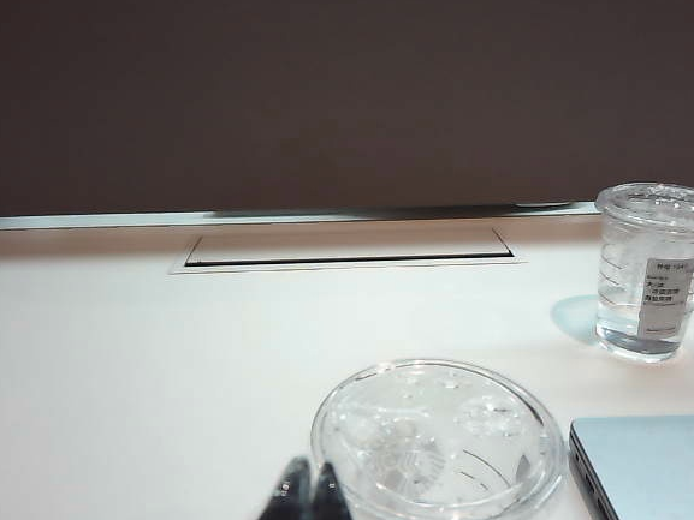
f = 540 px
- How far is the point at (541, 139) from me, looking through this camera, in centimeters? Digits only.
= 68.0
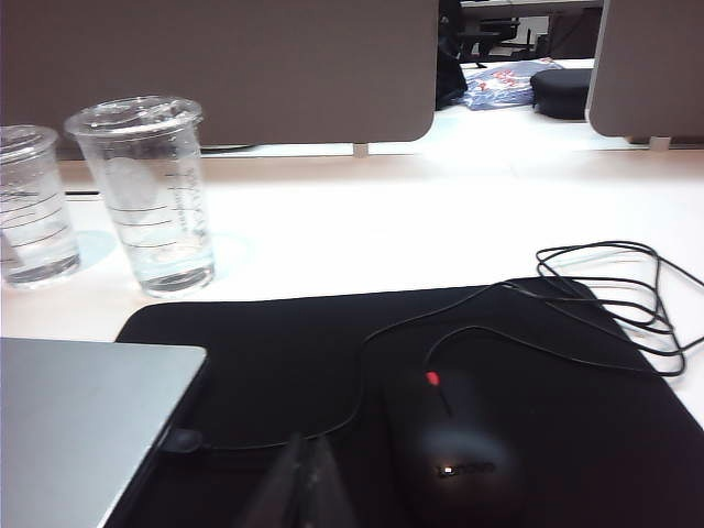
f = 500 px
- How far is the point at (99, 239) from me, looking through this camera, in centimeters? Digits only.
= 51.4
